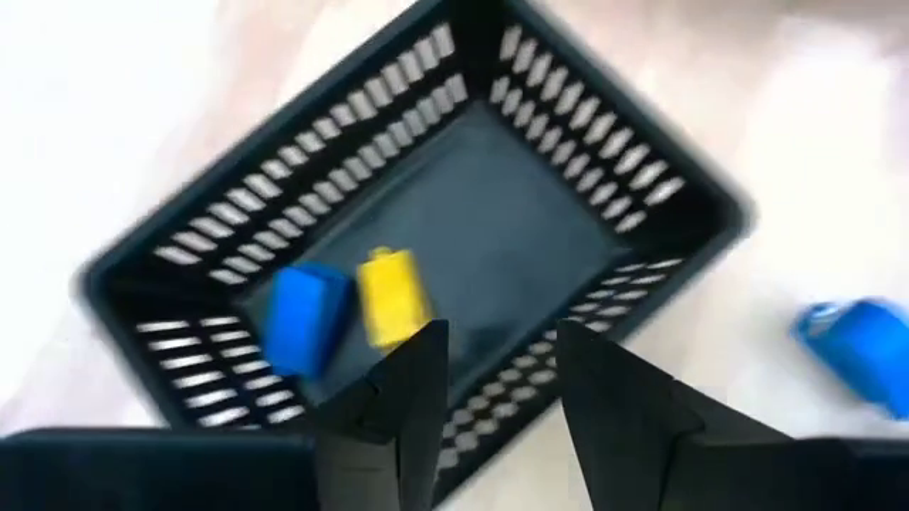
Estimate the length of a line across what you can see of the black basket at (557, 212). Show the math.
Actual size ≈ 11.1 cm
Edges: (282, 110), (538, 414)
Size in the image = √((538 - 282)² + (414 - 110)²) = 397 px
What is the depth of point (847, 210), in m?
0.172
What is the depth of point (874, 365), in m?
0.145
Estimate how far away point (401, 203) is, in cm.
18.3
